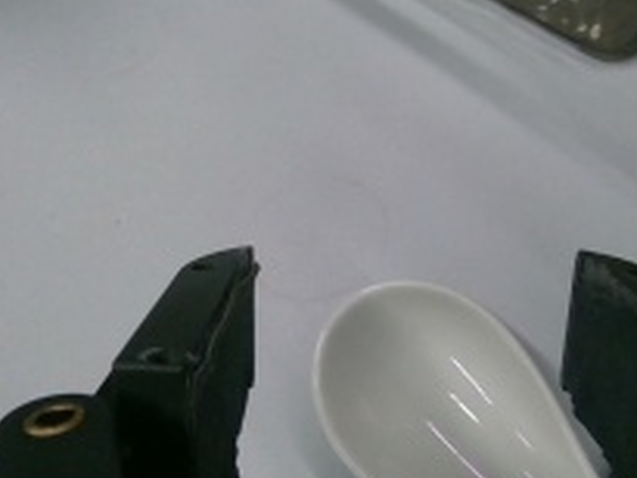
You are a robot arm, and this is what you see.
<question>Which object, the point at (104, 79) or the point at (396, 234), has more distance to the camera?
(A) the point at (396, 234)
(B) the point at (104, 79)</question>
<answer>B</answer>
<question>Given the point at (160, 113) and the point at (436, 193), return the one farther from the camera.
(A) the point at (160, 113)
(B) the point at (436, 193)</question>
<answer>A</answer>
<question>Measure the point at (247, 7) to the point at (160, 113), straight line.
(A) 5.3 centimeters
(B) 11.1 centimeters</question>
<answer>A</answer>
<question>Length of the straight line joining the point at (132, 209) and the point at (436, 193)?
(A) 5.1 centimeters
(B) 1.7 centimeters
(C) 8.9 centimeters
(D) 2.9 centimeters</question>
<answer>C</answer>
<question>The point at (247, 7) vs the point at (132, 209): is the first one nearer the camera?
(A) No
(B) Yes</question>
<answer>A</answer>
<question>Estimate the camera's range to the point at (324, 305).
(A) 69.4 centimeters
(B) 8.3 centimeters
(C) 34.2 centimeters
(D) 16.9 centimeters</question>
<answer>D</answer>
